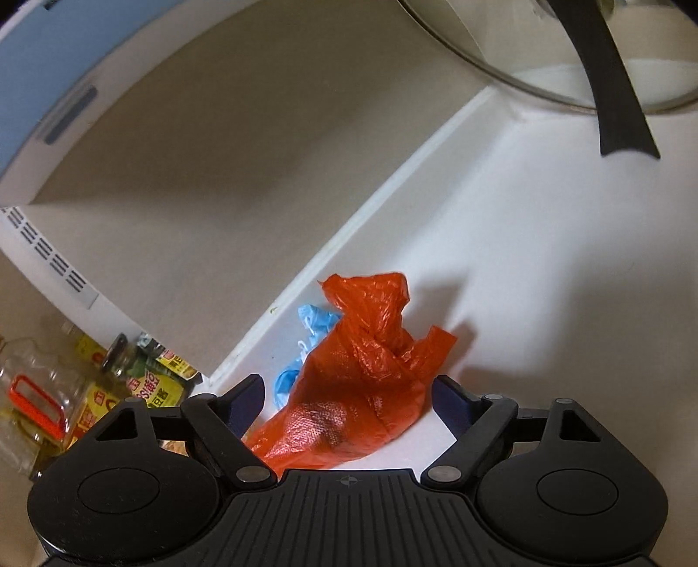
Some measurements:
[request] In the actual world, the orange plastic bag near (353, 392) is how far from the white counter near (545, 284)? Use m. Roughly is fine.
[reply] about 0.14 m
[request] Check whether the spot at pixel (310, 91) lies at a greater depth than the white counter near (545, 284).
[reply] yes
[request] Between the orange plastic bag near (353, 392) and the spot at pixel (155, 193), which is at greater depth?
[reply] the spot at pixel (155, 193)
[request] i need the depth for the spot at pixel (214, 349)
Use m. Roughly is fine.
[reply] about 0.24 m
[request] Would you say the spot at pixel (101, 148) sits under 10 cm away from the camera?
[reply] no
